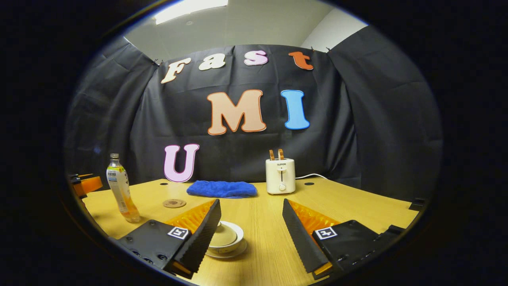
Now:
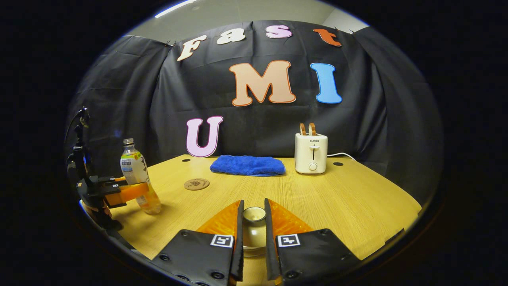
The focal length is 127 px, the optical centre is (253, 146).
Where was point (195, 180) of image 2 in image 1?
[173, 200]
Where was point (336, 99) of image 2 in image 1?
[304, 124]
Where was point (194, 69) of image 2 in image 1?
[175, 94]
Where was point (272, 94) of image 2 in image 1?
[244, 124]
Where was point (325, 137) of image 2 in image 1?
[292, 160]
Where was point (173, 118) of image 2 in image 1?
[152, 142]
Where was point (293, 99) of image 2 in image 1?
[263, 127]
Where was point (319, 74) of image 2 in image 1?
[288, 101]
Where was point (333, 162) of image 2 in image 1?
[304, 182]
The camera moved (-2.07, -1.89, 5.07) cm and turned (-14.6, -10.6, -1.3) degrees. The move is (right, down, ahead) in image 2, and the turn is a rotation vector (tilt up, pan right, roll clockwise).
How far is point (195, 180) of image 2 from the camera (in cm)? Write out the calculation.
Match in image 1: (173, 200)
Lens distortion: too large to triangulate
Depth ~ 45.2 cm
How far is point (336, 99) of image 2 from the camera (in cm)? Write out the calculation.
Match in image 1: (304, 124)
Lens distortion: too large to triangulate
Depth ~ 60.2 cm
